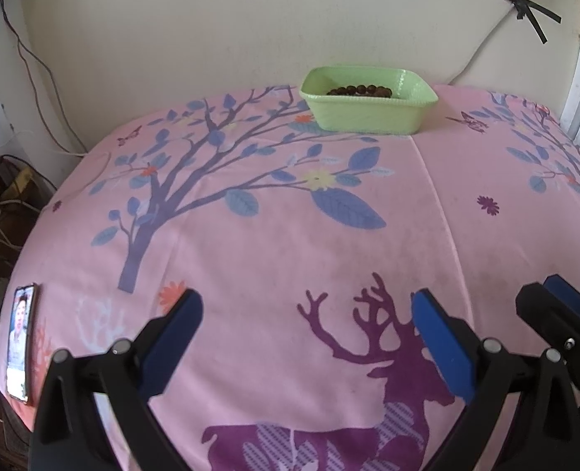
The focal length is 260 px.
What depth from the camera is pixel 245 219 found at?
0.739 feet

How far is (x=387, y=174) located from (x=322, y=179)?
6.6cm

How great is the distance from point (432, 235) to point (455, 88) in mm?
381

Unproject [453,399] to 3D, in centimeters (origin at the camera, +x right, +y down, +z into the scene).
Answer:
(10.1, 10.6, 11.2)

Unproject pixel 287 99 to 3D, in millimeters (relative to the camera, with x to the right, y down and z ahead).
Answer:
(-6, -227, 386)

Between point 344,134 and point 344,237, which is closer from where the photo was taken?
point 344,237

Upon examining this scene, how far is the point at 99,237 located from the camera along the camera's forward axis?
240 millimetres

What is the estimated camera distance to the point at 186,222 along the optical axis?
0.764ft

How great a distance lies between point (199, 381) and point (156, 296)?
0.264ft

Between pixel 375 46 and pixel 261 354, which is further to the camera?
pixel 375 46

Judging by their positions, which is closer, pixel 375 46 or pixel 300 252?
pixel 300 252

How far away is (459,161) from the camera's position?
23.8 cm

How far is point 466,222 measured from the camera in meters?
0.188

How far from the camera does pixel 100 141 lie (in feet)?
1.410

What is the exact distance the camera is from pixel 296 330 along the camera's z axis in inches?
6.31

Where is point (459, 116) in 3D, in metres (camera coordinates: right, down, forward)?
(0.267, -0.188, 0.308)

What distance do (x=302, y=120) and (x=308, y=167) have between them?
0.378 ft

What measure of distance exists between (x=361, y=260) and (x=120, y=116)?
0.584 metres

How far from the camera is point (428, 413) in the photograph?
0.112 m

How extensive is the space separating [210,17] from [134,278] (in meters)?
0.414

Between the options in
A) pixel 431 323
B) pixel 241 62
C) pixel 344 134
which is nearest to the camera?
pixel 431 323

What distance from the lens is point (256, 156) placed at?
283 mm

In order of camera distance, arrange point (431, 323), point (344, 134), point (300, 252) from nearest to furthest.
1. point (431, 323)
2. point (300, 252)
3. point (344, 134)
